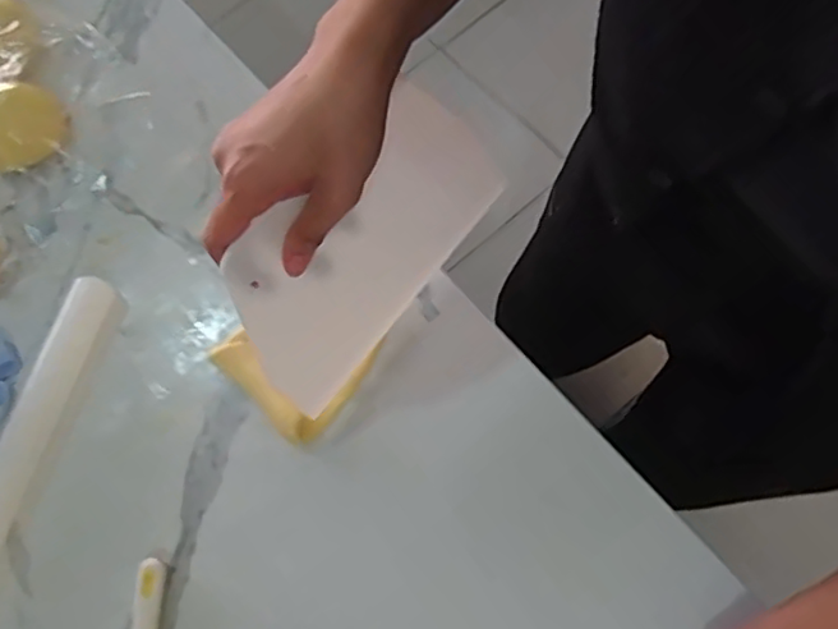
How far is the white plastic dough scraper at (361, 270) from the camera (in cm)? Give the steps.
Endpoints: (464, 121), (263, 366)
Actual size ≈ 17.9 cm
Size in the image = √((464 - 263)² + (366 - 121)²) = 317 px
Focal length ≈ 720 px
Distance = focal length × actual size / size in the image = 720 × 17.9 / 317 = 40.7 cm
